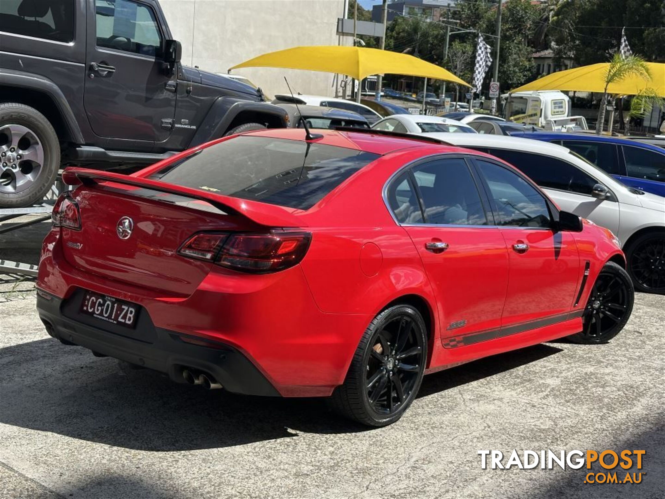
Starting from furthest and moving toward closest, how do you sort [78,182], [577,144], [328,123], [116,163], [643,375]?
[328,123], [577,144], [116,163], [643,375], [78,182]

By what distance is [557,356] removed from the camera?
256 inches

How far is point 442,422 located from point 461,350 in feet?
1.62

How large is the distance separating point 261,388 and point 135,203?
3.63ft

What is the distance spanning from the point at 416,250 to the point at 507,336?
51.4 inches

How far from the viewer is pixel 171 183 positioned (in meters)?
4.79

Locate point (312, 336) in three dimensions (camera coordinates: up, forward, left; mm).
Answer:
(-421, 4070, 95)

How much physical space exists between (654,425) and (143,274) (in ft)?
10.3

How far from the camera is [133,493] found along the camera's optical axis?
3.59 m

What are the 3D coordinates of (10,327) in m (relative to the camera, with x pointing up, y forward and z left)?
(-0.56, 6.04, 2.31)

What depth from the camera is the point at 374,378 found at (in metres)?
4.45

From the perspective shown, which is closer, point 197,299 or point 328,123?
point 197,299

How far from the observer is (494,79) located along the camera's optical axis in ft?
140

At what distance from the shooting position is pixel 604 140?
11.2m

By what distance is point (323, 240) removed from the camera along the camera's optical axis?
4086 mm

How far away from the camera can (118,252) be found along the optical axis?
4.19m

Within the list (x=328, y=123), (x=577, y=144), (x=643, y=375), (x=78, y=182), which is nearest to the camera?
(x=78, y=182)

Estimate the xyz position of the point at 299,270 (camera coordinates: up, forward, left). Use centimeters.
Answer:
(-10, 397, 16)

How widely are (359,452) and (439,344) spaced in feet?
3.02

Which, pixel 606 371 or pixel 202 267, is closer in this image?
pixel 202 267

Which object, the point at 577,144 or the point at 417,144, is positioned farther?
the point at 577,144

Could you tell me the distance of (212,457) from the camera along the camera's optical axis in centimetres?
404

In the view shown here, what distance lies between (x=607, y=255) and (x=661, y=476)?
2624 millimetres
